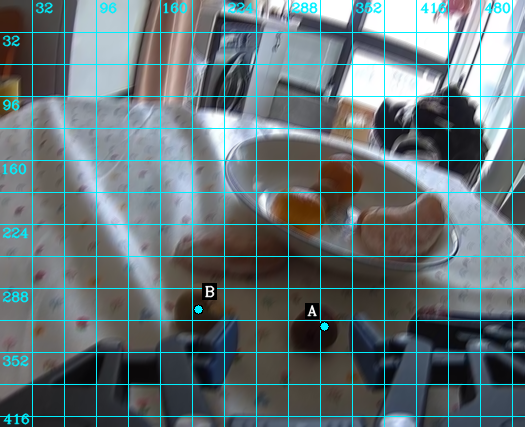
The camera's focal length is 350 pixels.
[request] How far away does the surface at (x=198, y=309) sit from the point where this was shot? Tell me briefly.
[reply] Roughly 0.166 meters from the viewpoint.
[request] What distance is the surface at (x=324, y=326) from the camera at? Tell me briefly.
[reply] About 0.177 meters.
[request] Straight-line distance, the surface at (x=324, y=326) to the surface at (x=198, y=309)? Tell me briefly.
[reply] Close to 0.067 meters.
